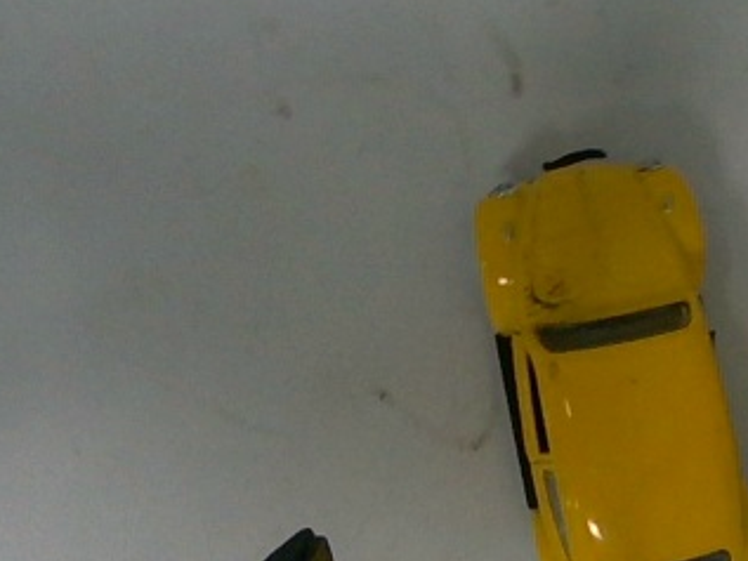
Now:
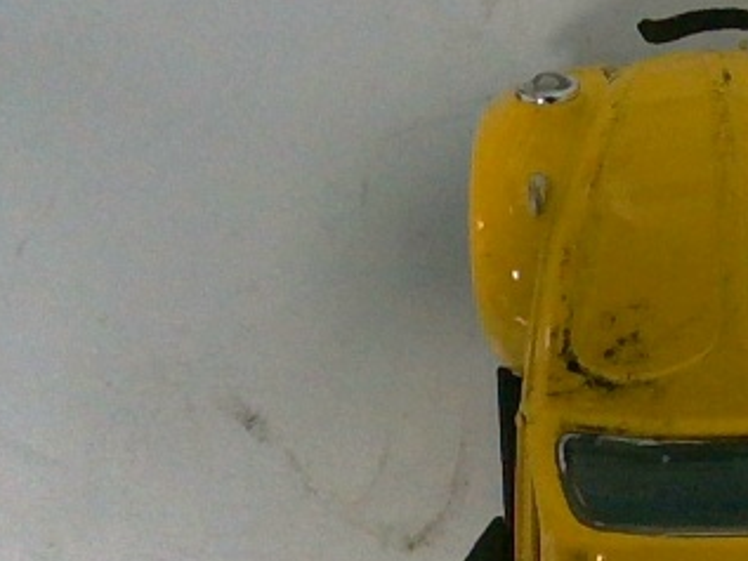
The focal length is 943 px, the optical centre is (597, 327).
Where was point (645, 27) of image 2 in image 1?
[546, 165]
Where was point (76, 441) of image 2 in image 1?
[295, 421]
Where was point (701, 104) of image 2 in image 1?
[572, 189]
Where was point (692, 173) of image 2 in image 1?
[573, 216]
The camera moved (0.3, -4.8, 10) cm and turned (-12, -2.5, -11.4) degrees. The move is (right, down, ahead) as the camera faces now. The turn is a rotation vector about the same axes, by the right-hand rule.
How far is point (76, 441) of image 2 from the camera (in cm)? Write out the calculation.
In image 1: (295, 421)
Lens distortion: small
Without the rotation = (295, 421) rotated by (12, 2.5, 11.4) degrees = (345, 167)
Shift in y = 167 - 441 = -274 px
Pixels from centre = 167 - 327 = -160 px
Depth = (focal length × move down - pixels from centre × move ahead) / shift = (943 × (-4.8) - (-160) × 10) / (-274) = (-4526.4 - (-1600)) / (-274) = -2926.4 / (-274) = 10.7 cm
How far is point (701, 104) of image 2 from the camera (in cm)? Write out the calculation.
In image 1: (572, 189)
Lens distortion: small
Without the rotation = (572, 189) rotated by (12, 2.5, 11.4) degrees = (662, -19)
Shift in y = -19 - 104 = -123 px
Pixels from centre = -19 - 327 = -346 px
Depth = (focal length × move down - pixels from centre × move ahead) / shift = (943 × (-4.8) - (-346) × 10) / (-123) = (-4526.4 - (-3460)) / (-123) = -1066.4 / (-123) = 8.7 cm
